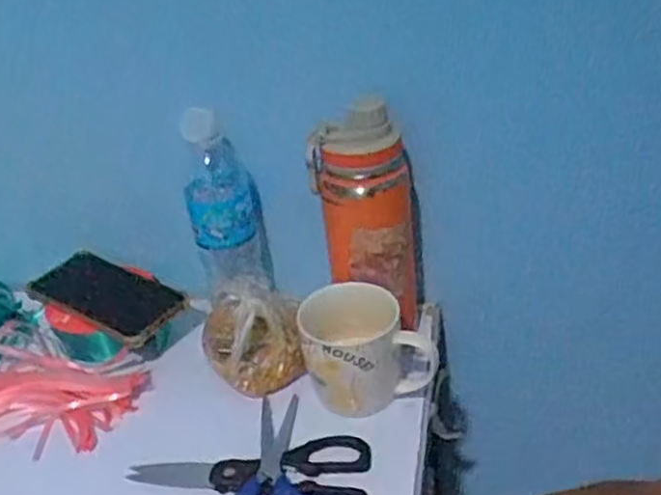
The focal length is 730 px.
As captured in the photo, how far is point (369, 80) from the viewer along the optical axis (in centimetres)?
55.0

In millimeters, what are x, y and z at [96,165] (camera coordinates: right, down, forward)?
(-252, -88, 785)

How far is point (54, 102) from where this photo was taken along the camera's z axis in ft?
2.406

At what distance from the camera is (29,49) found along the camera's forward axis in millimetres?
687

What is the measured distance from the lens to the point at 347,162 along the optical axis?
1.962 feet

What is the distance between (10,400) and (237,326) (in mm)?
226

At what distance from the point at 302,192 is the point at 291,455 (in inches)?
11.12

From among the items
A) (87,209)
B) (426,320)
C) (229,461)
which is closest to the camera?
(229,461)

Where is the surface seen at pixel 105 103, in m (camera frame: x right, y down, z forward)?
(-0.217, -0.139, 0.707)

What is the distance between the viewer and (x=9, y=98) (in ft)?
2.433

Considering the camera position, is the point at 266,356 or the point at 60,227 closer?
the point at 266,356

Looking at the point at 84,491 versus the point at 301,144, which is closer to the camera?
the point at 84,491

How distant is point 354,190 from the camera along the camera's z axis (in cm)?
61.5

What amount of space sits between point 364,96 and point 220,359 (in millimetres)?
268

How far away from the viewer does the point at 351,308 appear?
2.184ft

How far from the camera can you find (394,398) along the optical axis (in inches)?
24.89

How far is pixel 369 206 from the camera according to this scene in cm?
63.1

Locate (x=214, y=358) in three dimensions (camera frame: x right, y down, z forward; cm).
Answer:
(-10.6, 10.1, 66.7)

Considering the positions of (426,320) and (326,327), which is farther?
(426,320)

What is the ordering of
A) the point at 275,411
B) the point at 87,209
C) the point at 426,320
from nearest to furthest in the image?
the point at 275,411 → the point at 426,320 → the point at 87,209

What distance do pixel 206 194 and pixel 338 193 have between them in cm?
17.2

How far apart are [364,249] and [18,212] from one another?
454mm

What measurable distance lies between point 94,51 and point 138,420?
334 mm
